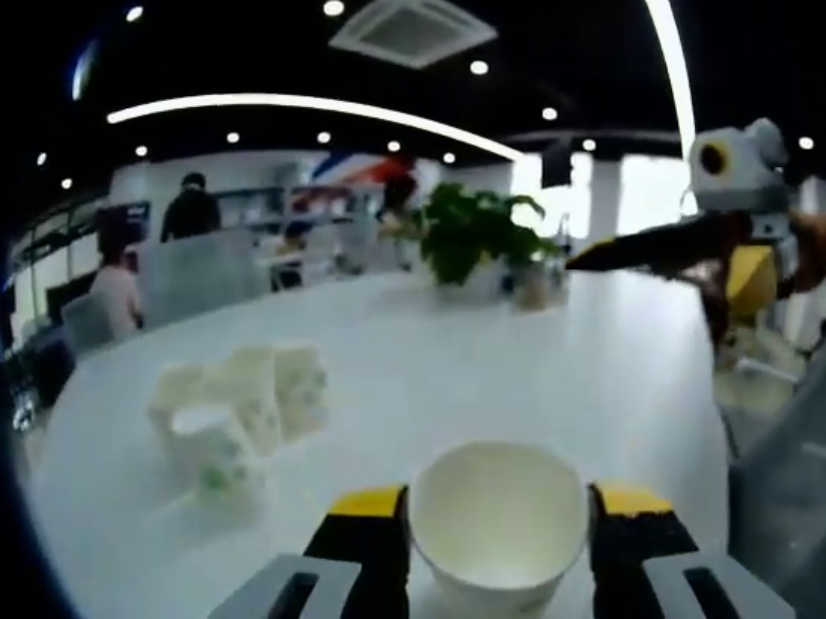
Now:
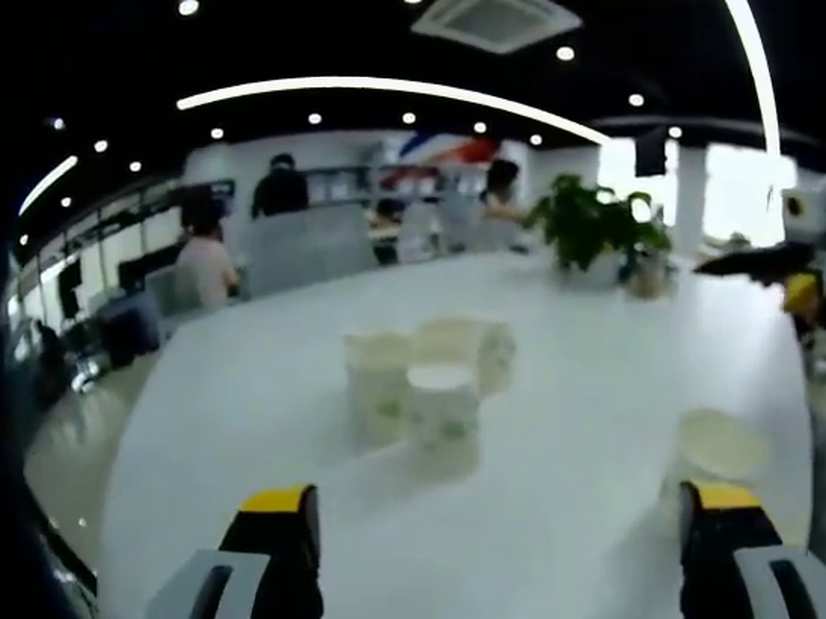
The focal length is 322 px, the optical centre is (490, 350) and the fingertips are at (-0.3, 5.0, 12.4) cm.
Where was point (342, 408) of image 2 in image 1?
[160, 451]
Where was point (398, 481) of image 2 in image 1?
[193, 529]
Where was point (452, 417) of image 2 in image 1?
[208, 463]
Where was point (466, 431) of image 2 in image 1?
[229, 479]
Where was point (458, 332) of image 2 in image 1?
[255, 364]
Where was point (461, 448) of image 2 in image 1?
[234, 496]
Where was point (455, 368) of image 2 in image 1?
[218, 406]
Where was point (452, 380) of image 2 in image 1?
[201, 423]
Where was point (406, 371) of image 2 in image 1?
[176, 413]
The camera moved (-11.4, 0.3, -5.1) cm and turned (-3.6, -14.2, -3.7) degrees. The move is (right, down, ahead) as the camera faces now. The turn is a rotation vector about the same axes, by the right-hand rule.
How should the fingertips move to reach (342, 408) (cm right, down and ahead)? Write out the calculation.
Same point in image 1: (160, 451)
Lens distortion: too large to triangulate
Depth by eye ≈ 32.8 cm
Right of the camera ≈ -16.4 cm
Down from the camera ≈ 6.5 cm
Offset = (right, down, depth) - fingertips = (-16.4, 6.5, 32.8) - (-0.3, 5.0, 12.4) = (-16.1, 1.5, 20.4) cm
Is that point where the fingertips would close? no
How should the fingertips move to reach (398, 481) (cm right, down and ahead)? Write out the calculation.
Same point in image 1: (193, 529)
Lens distortion: too large to triangulate
Depth by eye ≈ 24.0 cm
Right of the camera ≈ -7.5 cm
Down from the camera ≈ 10.7 cm
Offset = (right, down, depth) - fingertips = (-7.5, 10.7, 24.0) - (-0.3, 5.0, 12.4) = (-7.2, 5.7, 11.6) cm
Is that point where the fingertips would close? no
